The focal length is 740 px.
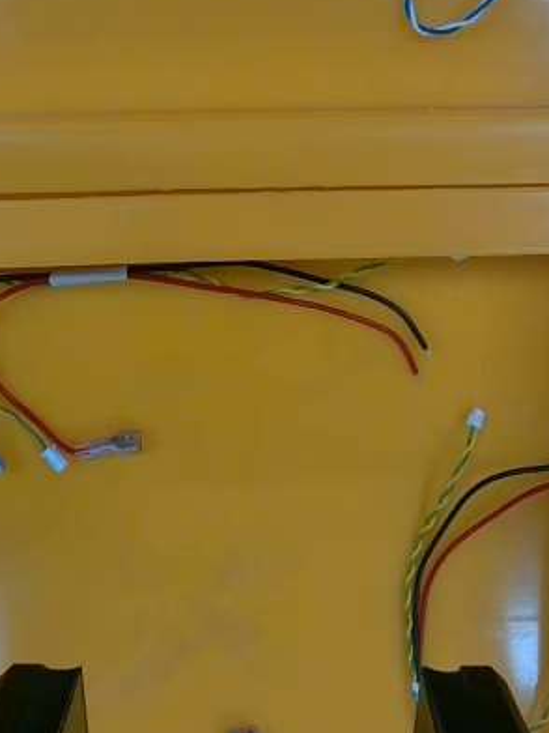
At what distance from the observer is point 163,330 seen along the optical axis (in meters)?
0.233

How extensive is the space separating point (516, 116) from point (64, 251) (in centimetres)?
10.6

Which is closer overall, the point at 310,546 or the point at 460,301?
the point at 460,301

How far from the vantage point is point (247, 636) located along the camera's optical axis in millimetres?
266

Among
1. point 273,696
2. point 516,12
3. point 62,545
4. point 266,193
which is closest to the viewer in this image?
point 266,193

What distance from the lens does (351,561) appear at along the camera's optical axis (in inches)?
10.21

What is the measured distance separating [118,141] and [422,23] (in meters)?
0.107

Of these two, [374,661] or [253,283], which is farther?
[374,661]

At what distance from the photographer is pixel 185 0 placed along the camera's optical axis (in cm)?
20.6

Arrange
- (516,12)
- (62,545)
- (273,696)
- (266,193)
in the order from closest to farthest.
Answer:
(266,193)
(516,12)
(62,545)
(273,696)

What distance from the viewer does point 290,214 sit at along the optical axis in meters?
0.162

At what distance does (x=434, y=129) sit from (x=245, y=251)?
1.92 inches

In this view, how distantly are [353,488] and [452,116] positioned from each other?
5.21 inches

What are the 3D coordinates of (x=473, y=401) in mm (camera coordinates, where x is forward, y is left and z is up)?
(245, -65, -11)

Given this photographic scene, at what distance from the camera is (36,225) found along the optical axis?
160 mm

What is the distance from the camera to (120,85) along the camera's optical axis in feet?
0.696

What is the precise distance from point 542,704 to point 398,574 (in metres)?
0.078

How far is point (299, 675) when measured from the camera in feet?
0.890

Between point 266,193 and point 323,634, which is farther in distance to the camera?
point 323,634

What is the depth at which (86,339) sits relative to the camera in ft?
0.764

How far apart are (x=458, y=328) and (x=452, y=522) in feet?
0.224

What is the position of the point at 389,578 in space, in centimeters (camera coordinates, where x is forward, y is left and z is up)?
(26.2, -4.0, -7.4)

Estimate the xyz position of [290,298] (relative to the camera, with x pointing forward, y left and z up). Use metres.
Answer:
(0.232, -0.005, 0.022)
